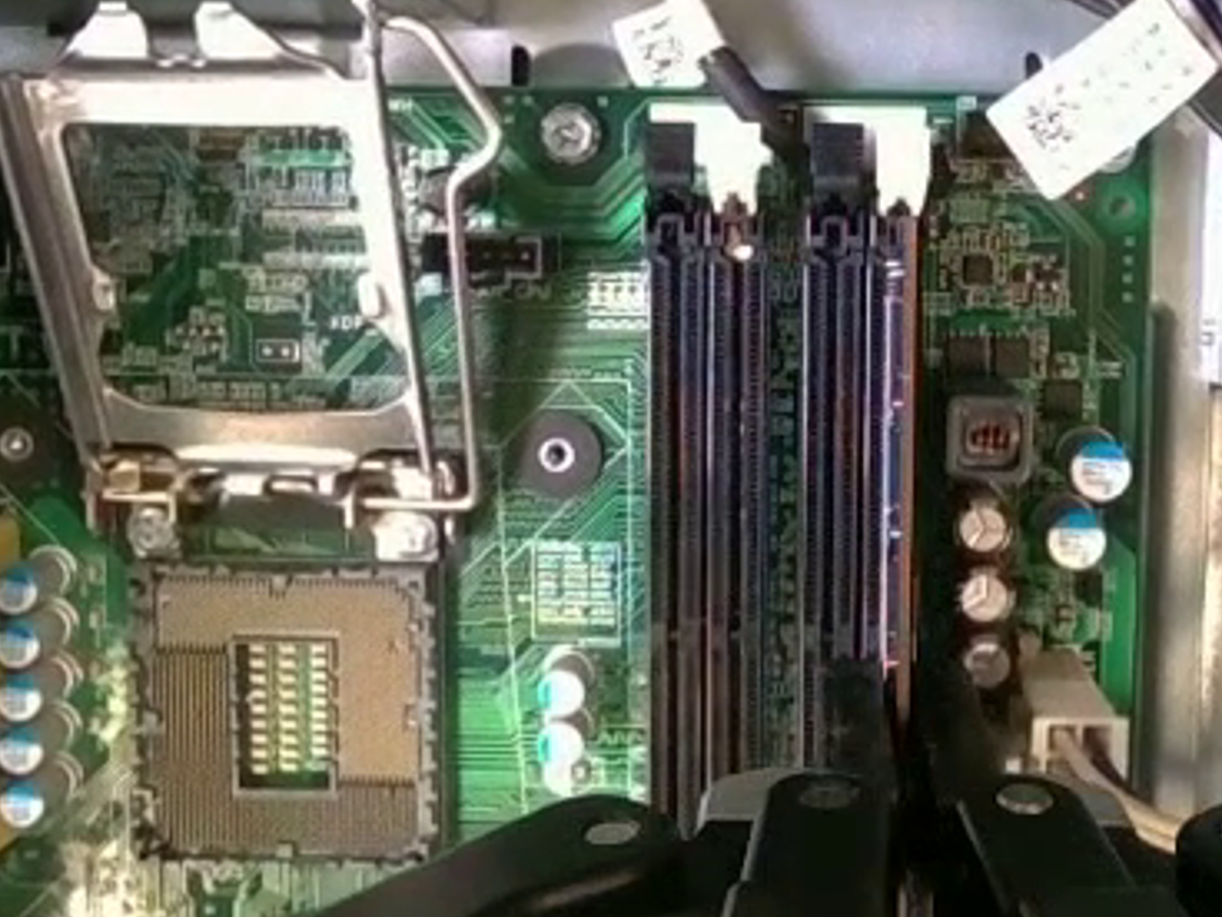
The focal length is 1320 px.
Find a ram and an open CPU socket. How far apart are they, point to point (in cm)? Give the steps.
Ram: at (904, 486), depth ≈ 16.6 cm
Open CPU socket: at (277, 719), depth ≈ 18.3 cm
Difference in the image plane ≈ 9.3 cm
Depth difference = 18.3 − 16.6 = 1.7 cm
Total distance = √(difference in the image plane² + depth difference²) = √(9.3² + 1.7²) = 9.5 cm
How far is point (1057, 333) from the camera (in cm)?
17.9
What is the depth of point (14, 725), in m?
0.18
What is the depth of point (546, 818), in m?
0.11
